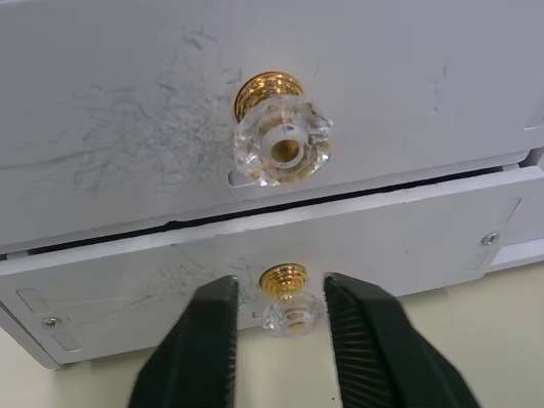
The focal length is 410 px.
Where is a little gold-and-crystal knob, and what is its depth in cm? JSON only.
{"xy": [281, 133], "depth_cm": 7.1}
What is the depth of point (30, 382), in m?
0.144
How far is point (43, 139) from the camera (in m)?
0.077
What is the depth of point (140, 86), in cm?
7.4
